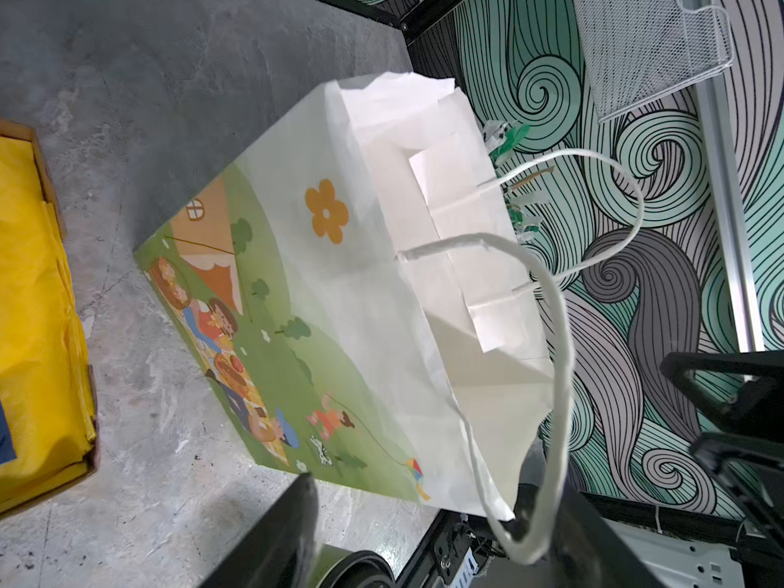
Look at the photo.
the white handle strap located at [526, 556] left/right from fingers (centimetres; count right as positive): 3.2
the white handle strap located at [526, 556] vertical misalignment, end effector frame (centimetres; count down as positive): 3.8
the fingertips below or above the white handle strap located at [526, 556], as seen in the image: above
